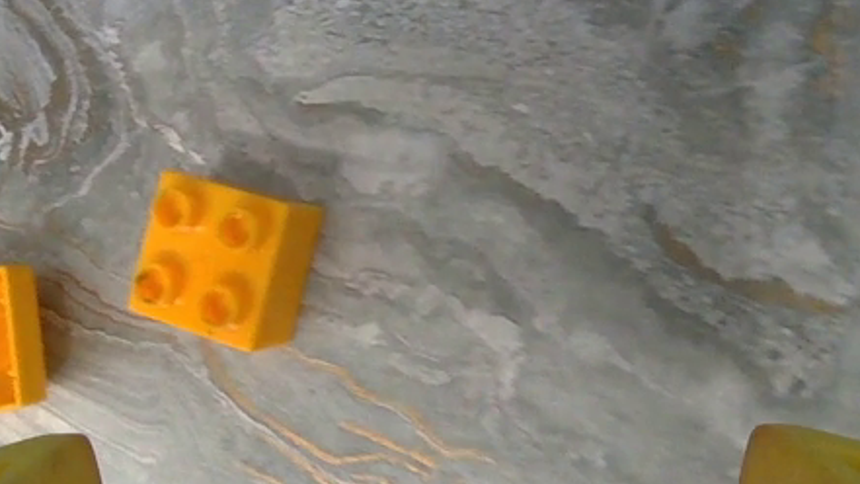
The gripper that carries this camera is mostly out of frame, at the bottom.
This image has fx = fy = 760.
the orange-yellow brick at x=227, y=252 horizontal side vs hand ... Left
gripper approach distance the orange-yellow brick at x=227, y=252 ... 6.5 cm
